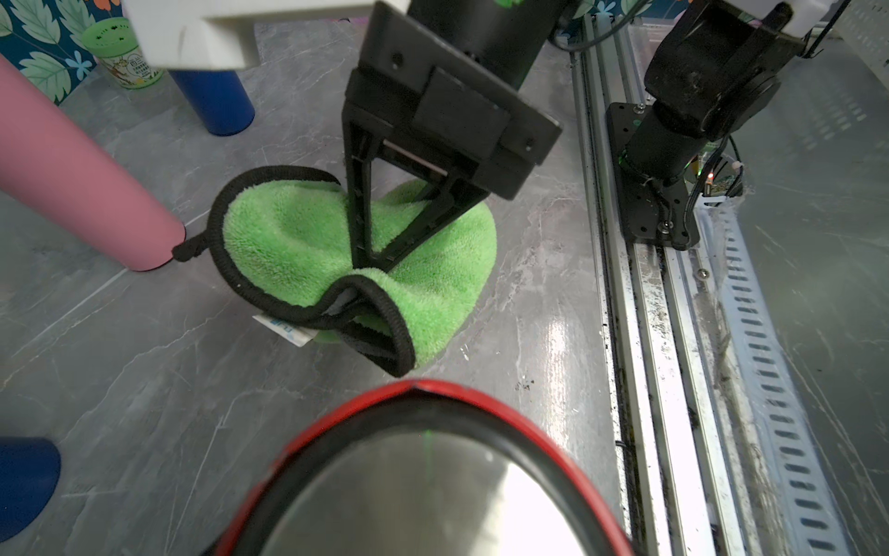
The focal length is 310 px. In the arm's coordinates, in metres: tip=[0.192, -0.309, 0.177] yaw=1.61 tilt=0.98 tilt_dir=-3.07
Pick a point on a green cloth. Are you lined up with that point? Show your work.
Green cloth: at (288, 240)
Where the gripper would land if lowered vertically: (439, 461)
Gap right in the picture ≈ -0.068 m
Gap up in the picture ≈ 0.084 m
Picture right, in the arm's axes = (cos(yaw), sin(yaw)) = (cos(1.61), sin(1.61)) = (-0.039, 0.999)
Picture up, in the arm's axes = (-sin(yaw), cos(yaw)) = (-0.999, -0.039)
Move = gap right · picture right + gap up · picture up = -0.068 · (-0.039, 0.999) + 0.084 · (-0.999, -0.039) = (-0.081, -0.071) m
Goal = tip + move = (0.192, -0.309) + (-0.081, -0.071) = (0.111, -0.380) m
Length of the move = √((-0.081)² + (-0.071)²) = 0.108 m
Lined up (within 0.02 m)? 0.108 ≥ 0.02, so no
